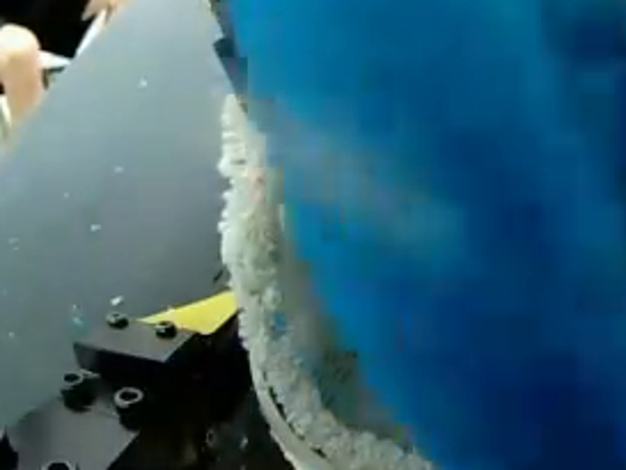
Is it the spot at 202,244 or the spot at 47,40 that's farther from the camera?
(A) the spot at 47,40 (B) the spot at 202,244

A

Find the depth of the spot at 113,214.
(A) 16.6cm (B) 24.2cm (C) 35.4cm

A

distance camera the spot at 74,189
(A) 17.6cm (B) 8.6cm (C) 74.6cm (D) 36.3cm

A

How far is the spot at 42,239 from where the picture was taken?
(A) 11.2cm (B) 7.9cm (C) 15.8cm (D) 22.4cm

C

